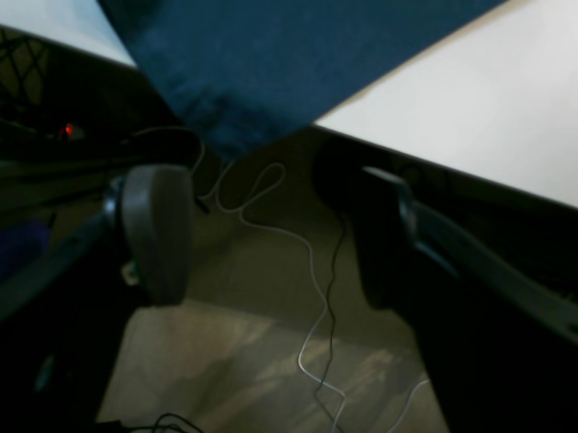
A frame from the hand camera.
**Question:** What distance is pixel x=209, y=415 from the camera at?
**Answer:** Approximately 104.9 cm.

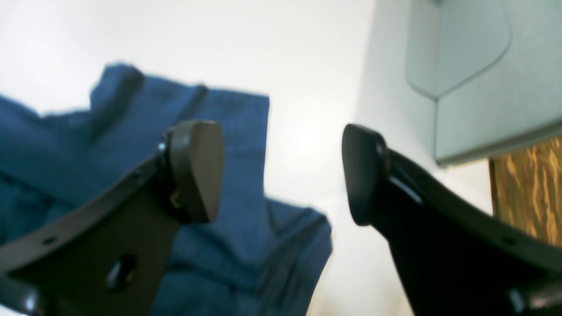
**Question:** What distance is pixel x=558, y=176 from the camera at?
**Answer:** Approximately 41.0 cm.

